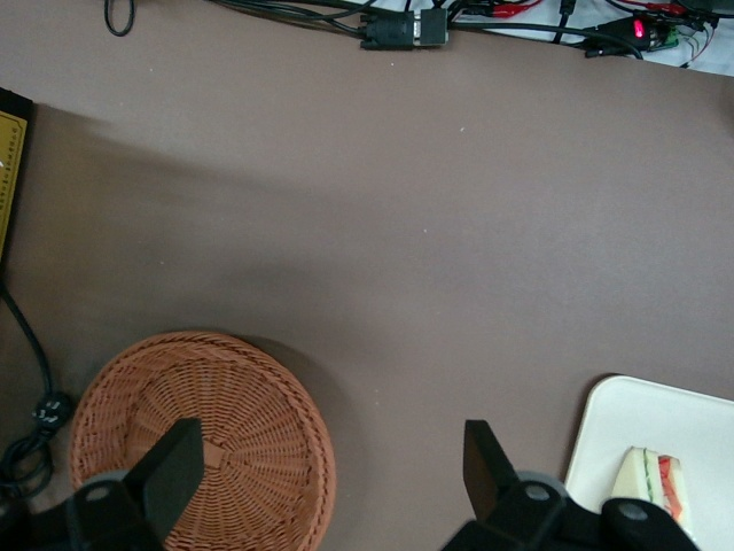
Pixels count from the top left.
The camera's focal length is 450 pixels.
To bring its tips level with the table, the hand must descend 32.6 centimetres.
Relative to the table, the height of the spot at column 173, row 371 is 1.5 centimetres.
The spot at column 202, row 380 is 1.6 centimetres above the table.
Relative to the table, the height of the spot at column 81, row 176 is 0.0 centimetres.
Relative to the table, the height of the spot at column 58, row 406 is 2.2 centimetres.
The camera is 48.4 centimetres above the table.
